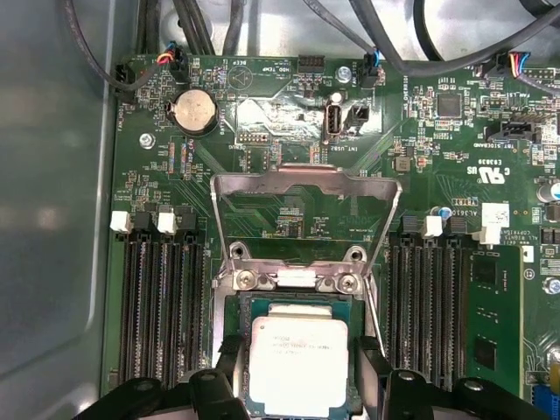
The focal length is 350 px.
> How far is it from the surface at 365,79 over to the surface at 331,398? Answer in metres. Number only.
0.146
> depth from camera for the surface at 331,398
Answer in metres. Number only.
0.153
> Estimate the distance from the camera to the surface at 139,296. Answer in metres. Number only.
0.162
